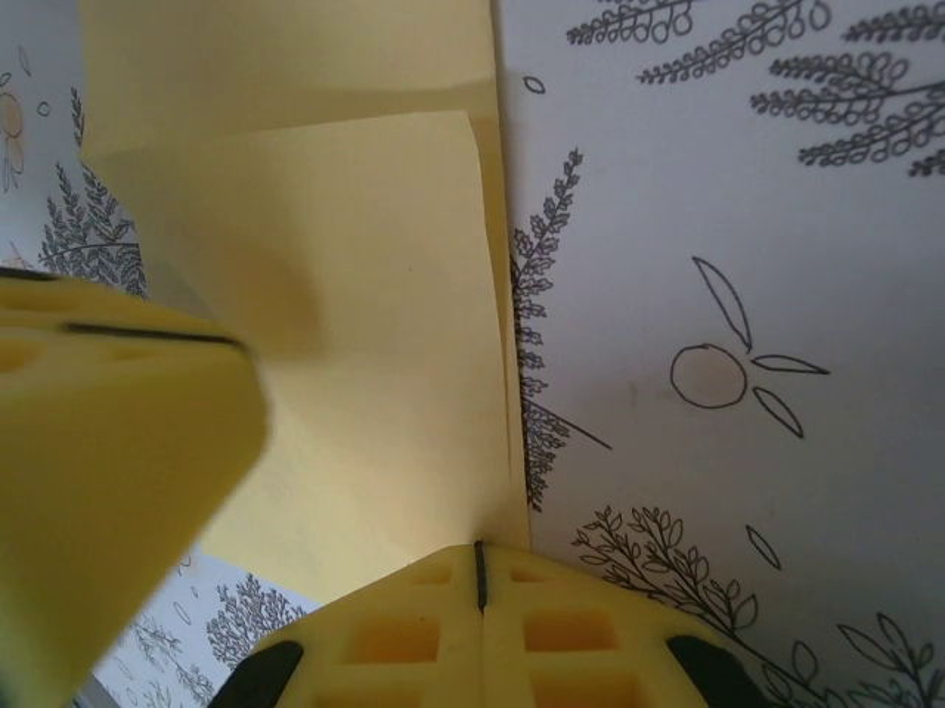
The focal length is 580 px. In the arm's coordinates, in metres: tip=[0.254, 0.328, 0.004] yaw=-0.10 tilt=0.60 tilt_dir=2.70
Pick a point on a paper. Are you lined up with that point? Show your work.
Paper: at (392, 465)
Going straight down, the gripper lands at: (484, 573)
Error right in the image ≈ -0.018 m
Error up in the image ≈ 0.015 m
Image right, in the arm's axes = (cos(yaw), sin(yaw)) = (cos(-0.10), sin(-0.10)) = (0.995, -0.100)
Image up, in the arm's axes = (-sin(yaw), cos(yaw)) = (0.100, 0.995)
Move = error right × image right + error up × image up = -0.018 × (0.995, -0.100) + 0.015 × (0.100, 0.995) = (-0.016, 0.017) m
Goal = tip + move = (0.254, 0.328) + (-0.016, 0.017) = (0.238, 0.345) m
Length of the move = √((-0.016)² + 0.017²) = 0.023 m
Lined up (within 0.02 m)? 0.023 ≥ 0.02, so no
